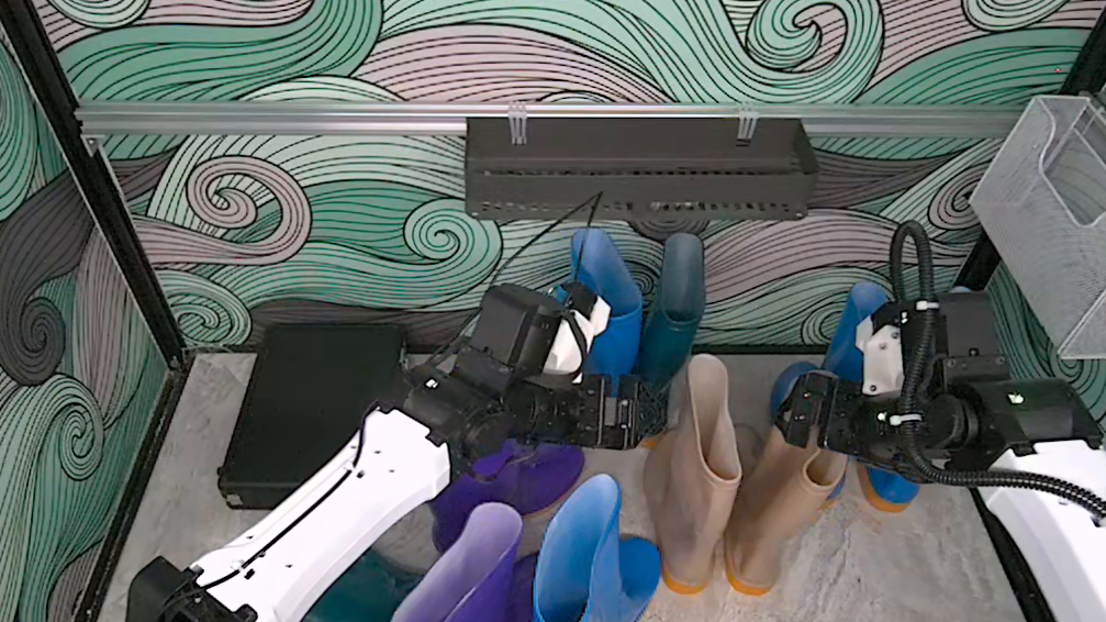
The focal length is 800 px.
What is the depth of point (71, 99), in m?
0.95
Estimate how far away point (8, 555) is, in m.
0.88
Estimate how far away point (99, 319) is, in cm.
106.1
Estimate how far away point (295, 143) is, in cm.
102.1
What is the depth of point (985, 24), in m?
0.90
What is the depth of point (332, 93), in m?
0.95
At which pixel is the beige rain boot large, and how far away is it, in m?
(689, 499), 0.815 m
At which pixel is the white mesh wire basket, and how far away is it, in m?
(1082, 219), 0.804 m
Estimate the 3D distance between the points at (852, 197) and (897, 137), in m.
0.09
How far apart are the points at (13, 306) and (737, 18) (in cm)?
87.2
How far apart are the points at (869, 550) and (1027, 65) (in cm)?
60.9
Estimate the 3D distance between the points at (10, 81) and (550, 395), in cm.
71.8
